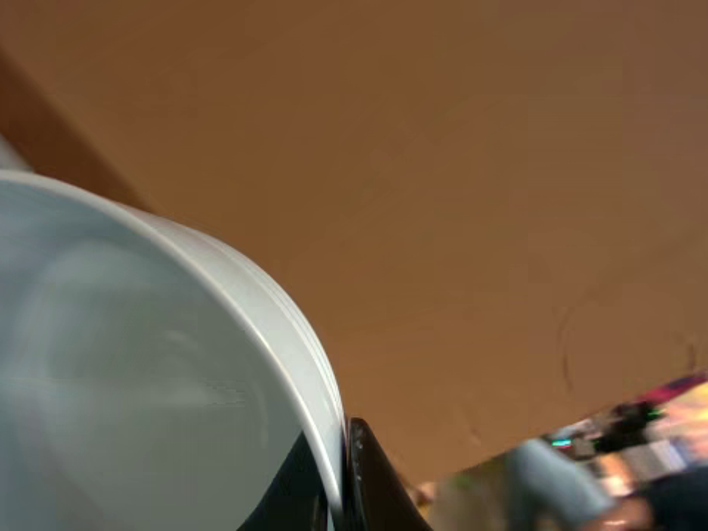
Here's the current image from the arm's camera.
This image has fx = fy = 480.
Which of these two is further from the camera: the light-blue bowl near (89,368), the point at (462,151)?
the point at (462,151)
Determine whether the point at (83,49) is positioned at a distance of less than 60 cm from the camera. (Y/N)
Y
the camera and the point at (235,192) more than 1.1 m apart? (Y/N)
N
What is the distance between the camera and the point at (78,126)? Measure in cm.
42.5 cm
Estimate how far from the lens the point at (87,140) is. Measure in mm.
430 mm
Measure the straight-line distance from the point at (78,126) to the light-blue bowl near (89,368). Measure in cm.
37.4 cm
